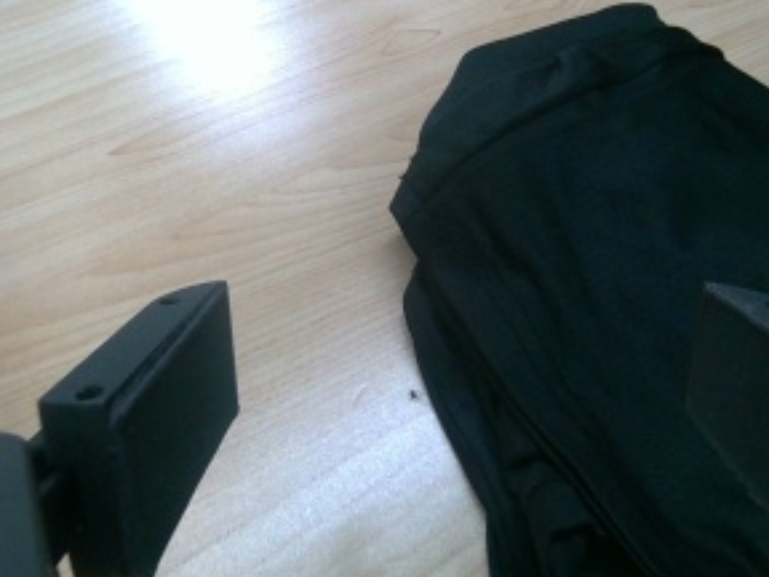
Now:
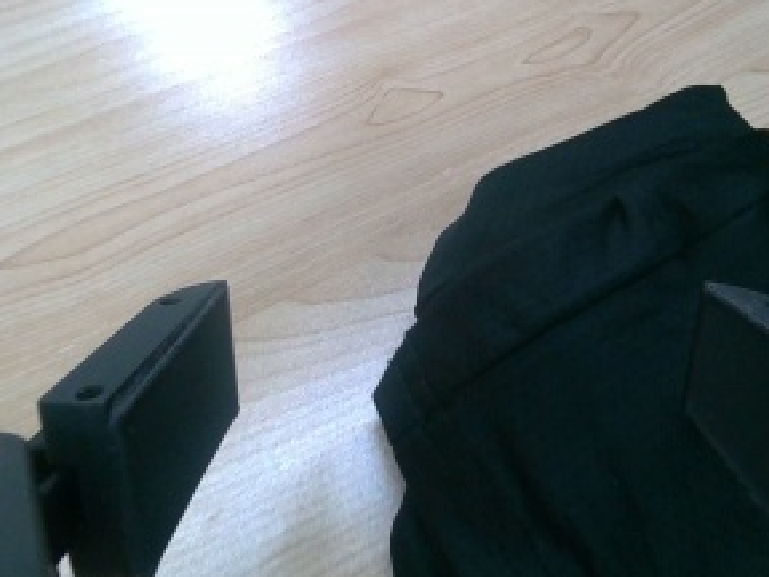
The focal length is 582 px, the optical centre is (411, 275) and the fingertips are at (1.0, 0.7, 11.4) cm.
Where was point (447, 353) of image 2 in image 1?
[437, 157]
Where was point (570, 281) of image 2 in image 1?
[520, 102]
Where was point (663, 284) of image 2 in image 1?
[588, 106]
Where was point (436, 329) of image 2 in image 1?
[430, 146]
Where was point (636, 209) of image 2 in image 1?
[567, 59]
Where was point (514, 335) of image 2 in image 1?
[482, 137]
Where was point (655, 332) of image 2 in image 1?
[582, 136]
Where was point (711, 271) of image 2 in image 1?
[624, 101]
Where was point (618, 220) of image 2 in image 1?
[556, 69]
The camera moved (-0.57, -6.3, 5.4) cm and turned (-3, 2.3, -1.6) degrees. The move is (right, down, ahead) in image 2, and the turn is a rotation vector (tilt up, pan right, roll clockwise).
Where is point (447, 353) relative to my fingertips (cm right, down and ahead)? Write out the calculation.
Same point in image 1: (437, 157)
Lens distortion: small
With the camera's turn undone = (437, 157) rotated by (3, -2.3, 1.6) degrees = (418, 126)
Shift in y = 126 - 353 = -227 px
Pixels from centre = 126 - 275 = -149 px
Depth = (focal length * move down - pixels from centre * move ahead) / shift = (582 * (-6.3) - (-149) * 5.4) / (-227) = (-3666.6 - (-804.6)) / (-227) = -2862 / (-227) = 12.6 cm
Right of the camera = (x - centre x) * depth / focal length = (447 - 411) * 12.6 / 582 = 0.8 cm
Down from the camera = (y - centre y) * depth / focal length = (353 - 275) * 12.6 / 582 = 1.7 cm
Offset = (right, down, depth) - fingertips = (0.8, 1.7, 12.6) - (1.0, 0.7, 11.4) = (-0.2, 1.0, 1.2) cm
Between the fingers? maybe
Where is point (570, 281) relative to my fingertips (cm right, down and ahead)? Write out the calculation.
Same point in image 1: (520, 102)
Lens distortion: small
With the camera's turn undone = (520, 102) rotated by (3, -2.3, 1.6) degrees = (503, 72)
Shift in y = 72 - 281 = -209 px
Pixels from centre = 72 - 275 = -203 px
Depth = (focal length * move down - pixels from centre * move ahead) / shift = (582 * (-6.3) - (-203) * 5.4) / (-209) = (-3666.6 - (-1096.2)) / (-209) = -2570.4 / (-209) = 12.3 cm
Right of the camera = (x - centre x) * depth / focal length = (570 - 411) * 12.3 / 582 = 3.4 cm
Down from the camera = (y - centre y) * depth / focal length = (281 - 275) * 12.3 / 582 = 0.1 cm
Offset = (right, down, depth) - fingertips = (3.4, 0.1, 12.3) - (1.0, 0.7, 11.4) = (2.4, -0.6, 0.9) cm
Between the fingers? maybe
